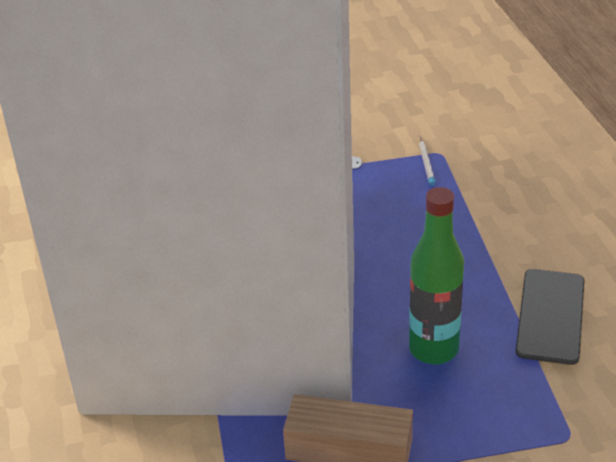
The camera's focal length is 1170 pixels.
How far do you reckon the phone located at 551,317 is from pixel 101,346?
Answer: 0.54 metres
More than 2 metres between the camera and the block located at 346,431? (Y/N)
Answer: N
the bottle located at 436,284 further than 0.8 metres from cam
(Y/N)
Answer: Y
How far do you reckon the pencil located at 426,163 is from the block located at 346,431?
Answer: 0.54 metres
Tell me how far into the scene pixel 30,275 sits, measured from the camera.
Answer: 1.53 metres
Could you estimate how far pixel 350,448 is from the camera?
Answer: 1.25 metres
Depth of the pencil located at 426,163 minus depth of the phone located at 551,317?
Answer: 0.25 metres
